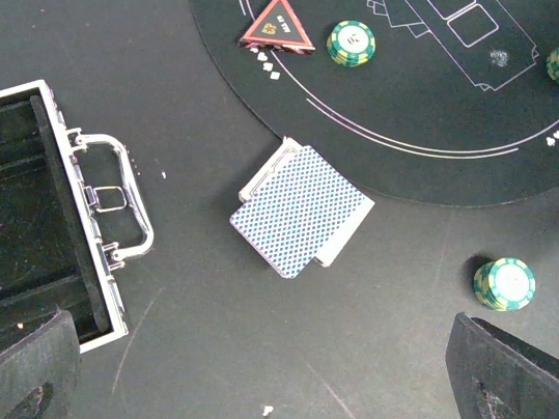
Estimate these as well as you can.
The distance from the camera to the point at (456, 141) comes out to fifteen inches.
The distance from the camera to the point at (38, 308) comes out to eleven inches.
The point at (118, 206) appears at a camera distance of thirteen inches.
Looking at the point at (476, 384) and the point at (542, 159), what sits nearer the lens is the point at (476, 384).
The point at (472, 312) appears at a camera distance of fourteen inches.
The distance from the camera to the point at (83, 334) comes out to eleven inches.
